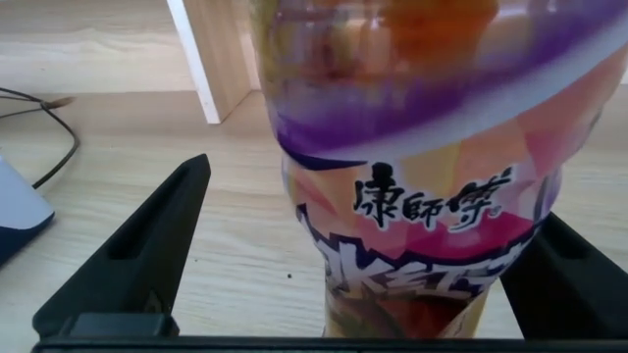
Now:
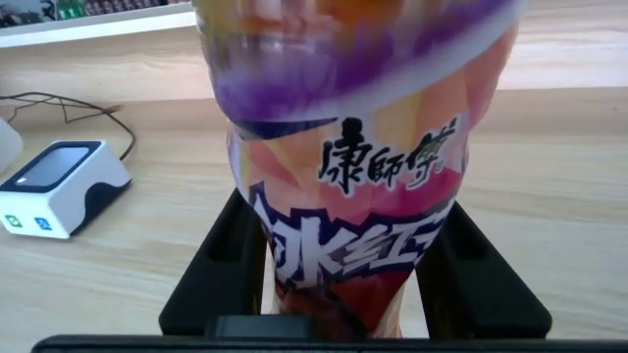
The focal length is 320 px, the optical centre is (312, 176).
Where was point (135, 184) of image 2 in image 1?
[61, 221]
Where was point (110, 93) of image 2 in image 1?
[55, 82]
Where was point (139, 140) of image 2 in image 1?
[84, 147]
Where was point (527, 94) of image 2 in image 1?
out of view
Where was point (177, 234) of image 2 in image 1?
hidden
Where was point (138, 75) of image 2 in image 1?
[91, 59]
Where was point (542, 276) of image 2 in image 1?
out of view
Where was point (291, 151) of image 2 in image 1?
moved
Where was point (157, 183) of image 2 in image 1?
[95, 220]
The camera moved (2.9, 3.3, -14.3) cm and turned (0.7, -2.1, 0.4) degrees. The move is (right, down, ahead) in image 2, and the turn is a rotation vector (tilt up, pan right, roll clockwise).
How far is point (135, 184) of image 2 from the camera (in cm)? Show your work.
Same point in image 1: (61, 221)
Lens distortion: small
Corrected for the turn = (61, 221) rotated by (-0.7, 2.1, -0.4) degrees = (79, 225)
Shift in x = 79 - 135 = -56 px
Pixels from centre = 79 - 312 = -233 px
Depth = (focal length * move right - pixels from centre * move ahead) / shift = (320 * 2.9 - (-233) * (-14.3)) / (-56) = (928 - 3331.9) / (-56) = -2403.9 / (-56) = 42.9 cm
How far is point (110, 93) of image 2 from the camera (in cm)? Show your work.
Same point in image 1: (55, 82)
Lens distortion: small
Corrected for the turn = (55, 82) rotated by (-0.7, 2.1, -0.4) degrees = (74, 90)
Shift in x = 74 - 110 = -36 px
Pixels from centre = 74 - 312 = -238 px
Depth = (focal length * move right - pixels from centre * move ahead) / shift = (320 * 2.9 - (-238) * (-14.3)) / (-36) = (928 - 3403.4) / (-36) = -2475.4 / (-36) = 68.8 cm
